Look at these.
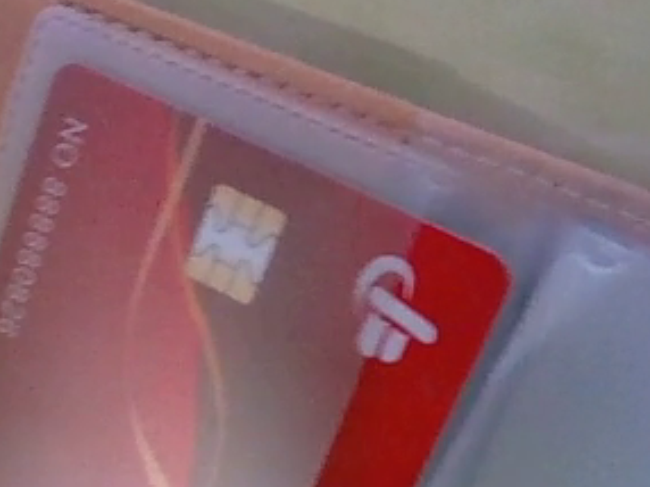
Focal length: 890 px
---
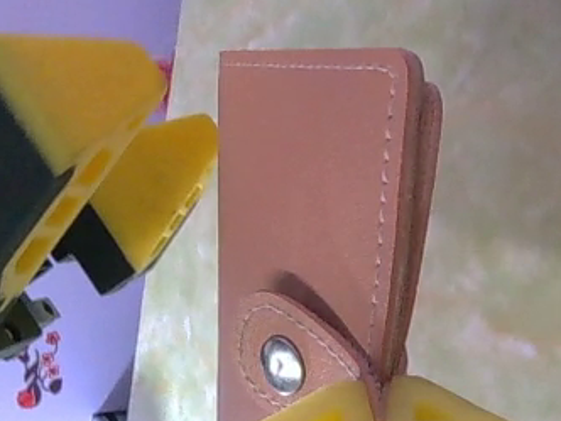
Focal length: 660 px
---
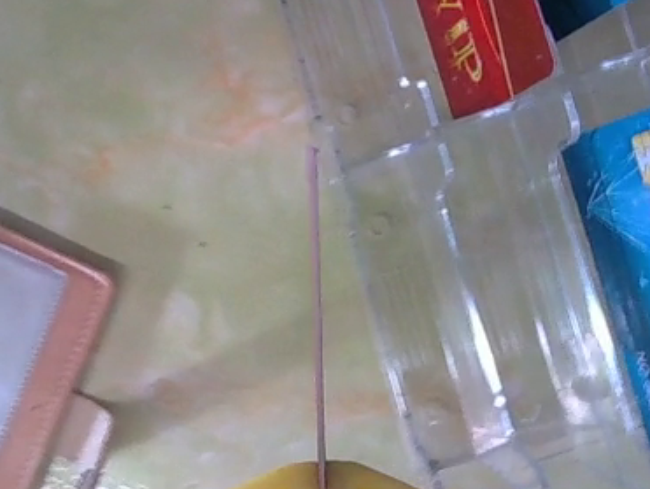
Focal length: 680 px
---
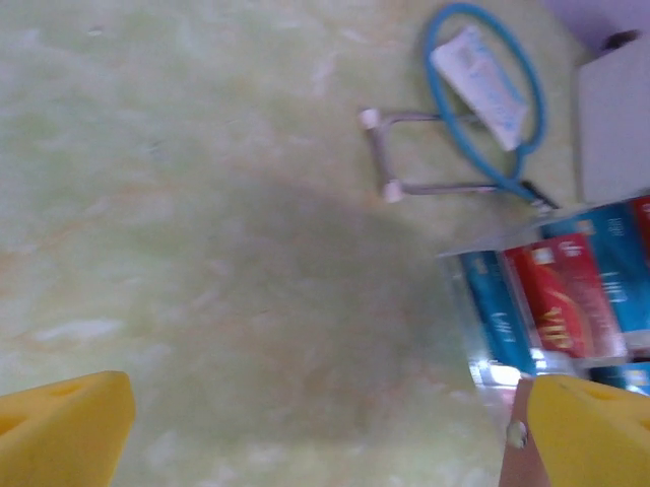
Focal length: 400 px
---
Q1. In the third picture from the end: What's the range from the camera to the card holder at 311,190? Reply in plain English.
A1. The picture puts the card holder at 311,190 at a depth of 4.2 inches.

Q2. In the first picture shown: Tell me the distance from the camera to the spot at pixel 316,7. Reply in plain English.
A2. The depth of the spot at pixel 316,7 is 3.9 inches.

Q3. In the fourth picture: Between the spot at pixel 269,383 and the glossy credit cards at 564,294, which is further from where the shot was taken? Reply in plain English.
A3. Of the glossy credit cards at 564,294 and the spot at pixel 269,383, the one sitting further away is the glossy credit cards at 564,294.

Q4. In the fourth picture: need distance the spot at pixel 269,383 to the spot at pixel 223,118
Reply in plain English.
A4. In the real scene, the spot at pixel 269,383 and the spot at pixel 223,118 are separated by 5.7 inches, point to point.

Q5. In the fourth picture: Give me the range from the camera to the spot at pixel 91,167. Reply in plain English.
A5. The spot at pixel 91,167 is at a depth of 7.0 inches.

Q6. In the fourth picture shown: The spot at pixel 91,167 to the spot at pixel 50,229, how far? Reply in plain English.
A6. Going straight from the spot at pixel 91,167 to the spot at pixel 50,229 covers 1.3 inches.

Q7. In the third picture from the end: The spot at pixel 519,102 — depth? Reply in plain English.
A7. Relative to the camera, the spot at pixel 519,102 sits at a depth of 9.5 inches.

